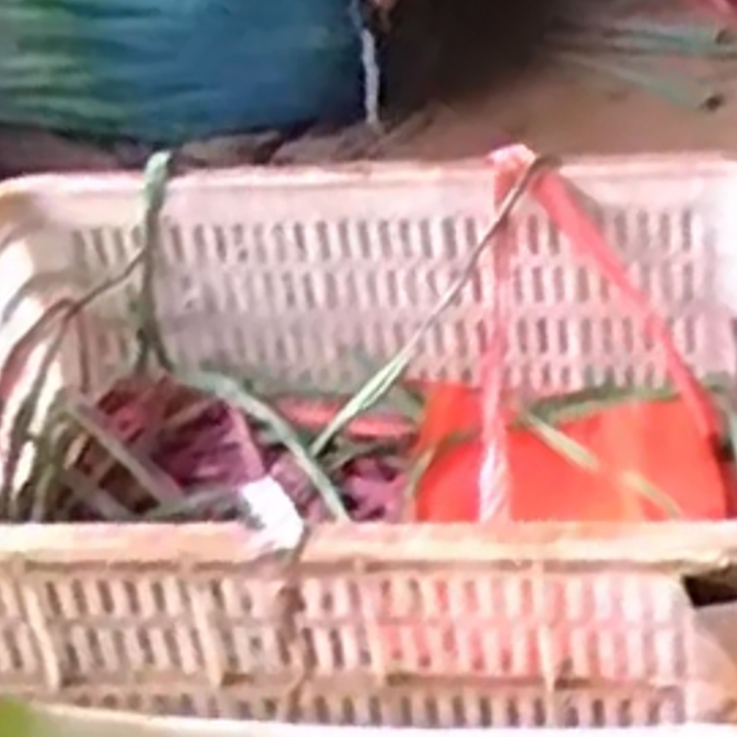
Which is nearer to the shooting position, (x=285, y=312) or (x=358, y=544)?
(x=358, y=544)

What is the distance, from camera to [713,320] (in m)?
1.016

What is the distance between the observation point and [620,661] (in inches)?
30.80

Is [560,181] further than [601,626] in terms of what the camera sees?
Yes

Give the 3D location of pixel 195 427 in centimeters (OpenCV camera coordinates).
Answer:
(-11.3, 3.8, 106.2)

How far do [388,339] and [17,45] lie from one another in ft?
2.238

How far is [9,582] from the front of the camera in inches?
31.31

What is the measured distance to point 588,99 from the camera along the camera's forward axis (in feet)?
5.117

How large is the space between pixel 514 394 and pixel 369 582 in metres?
0.296

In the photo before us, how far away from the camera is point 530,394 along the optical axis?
105.7 cm

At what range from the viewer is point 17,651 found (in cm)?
84.4

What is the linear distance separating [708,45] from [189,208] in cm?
84.3

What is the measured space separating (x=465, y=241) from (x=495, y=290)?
1.41 inches

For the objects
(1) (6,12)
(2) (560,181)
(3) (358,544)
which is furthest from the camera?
(1) (6,12)

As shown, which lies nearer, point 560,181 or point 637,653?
point 637,653

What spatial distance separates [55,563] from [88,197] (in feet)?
0.963

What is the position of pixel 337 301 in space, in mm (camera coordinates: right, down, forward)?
(-20, -44, 1052)

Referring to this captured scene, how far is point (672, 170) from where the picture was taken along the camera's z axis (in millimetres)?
984

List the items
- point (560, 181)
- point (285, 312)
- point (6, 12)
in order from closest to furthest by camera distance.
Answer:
point (560, 181) → point (285, 312) → point (6, 12)

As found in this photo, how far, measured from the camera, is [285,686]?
2.723 ft

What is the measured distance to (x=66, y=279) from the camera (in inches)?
41.88

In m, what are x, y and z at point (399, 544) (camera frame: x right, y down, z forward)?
(0.015, 0.080, 0.750)

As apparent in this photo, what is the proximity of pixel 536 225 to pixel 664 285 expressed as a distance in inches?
3.87
